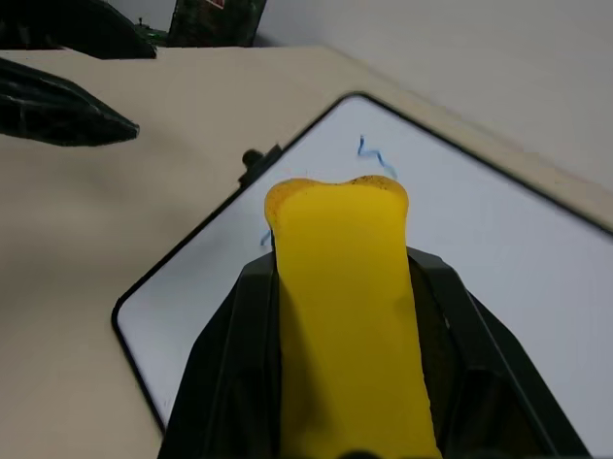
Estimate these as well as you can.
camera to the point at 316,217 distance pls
92 millimetres
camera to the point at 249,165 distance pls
235 millimetres
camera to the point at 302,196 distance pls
94 millimetres
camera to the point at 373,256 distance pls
89 millimetres
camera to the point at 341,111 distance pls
233 millimetres
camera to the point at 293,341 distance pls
81 millimetres
